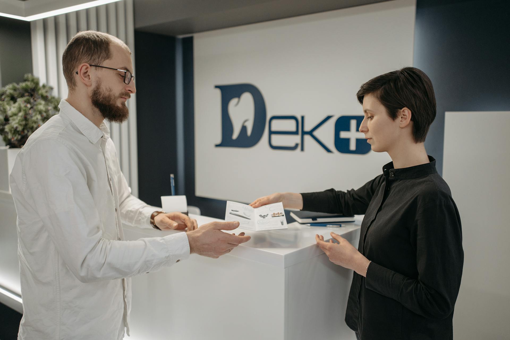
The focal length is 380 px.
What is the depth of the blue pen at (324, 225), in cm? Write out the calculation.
Edge pixels: (307, 225), (341, 225)
Real size across the view ~ 17.9 cm
Size in the image = 341 - 307 = 34 px
Distance from the camera = focal length * real size / size in the image = 380 * 17.9 / 34 = 200.1 cm
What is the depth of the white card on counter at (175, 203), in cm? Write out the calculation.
Edge pixels: (161, 203), (187, 203)
Real size across the view ~ 13.7 cm
Size in the image = 187 - 161 = 26 px
Distance from the camera = focal length * real size / size in the image = 380 * 13.7 / 26 = 200.2 cm
